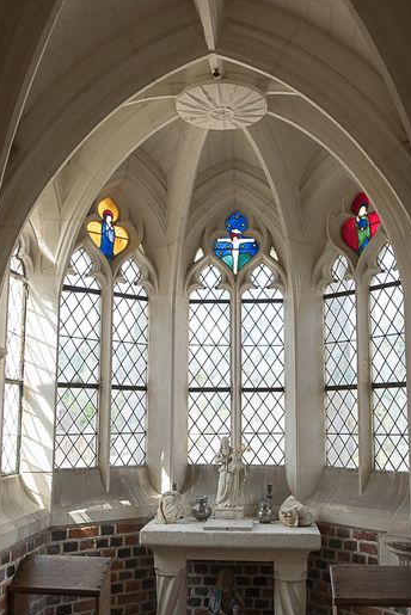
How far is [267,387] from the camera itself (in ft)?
25.9

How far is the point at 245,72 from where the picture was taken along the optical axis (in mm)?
6289

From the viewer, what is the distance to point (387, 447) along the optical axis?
6833 millimetres

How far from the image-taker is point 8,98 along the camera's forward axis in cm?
477

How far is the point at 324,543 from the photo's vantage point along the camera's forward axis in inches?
271

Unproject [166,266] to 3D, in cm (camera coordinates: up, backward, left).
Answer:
(46, -804, 44)

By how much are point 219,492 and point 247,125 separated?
375cm

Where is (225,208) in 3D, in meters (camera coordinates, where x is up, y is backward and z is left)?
(1.17, -8.36, -0.24)

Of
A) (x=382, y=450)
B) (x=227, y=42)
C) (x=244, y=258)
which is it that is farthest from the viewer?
(x=244, y=258)

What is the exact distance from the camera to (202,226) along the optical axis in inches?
326

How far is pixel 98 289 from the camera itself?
25.3 ft

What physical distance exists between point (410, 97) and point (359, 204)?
294 cm

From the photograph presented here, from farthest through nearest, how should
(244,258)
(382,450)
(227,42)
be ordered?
(244,258) → (382,450) → (227,42)

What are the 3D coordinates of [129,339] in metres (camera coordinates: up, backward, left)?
(-0.37, -7.88, 0.85)

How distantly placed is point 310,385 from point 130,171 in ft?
10.2

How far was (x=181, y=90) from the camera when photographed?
6.42 m

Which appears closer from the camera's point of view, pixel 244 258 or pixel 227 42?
pixel 227 42

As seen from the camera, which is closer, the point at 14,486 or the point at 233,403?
the point at 14,486

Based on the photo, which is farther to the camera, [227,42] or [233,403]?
[233,403]

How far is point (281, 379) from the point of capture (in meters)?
7.87

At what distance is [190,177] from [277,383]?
2.50 m

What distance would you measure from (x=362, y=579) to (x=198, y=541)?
1.65 m

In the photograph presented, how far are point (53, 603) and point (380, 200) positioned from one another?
15.9 feet
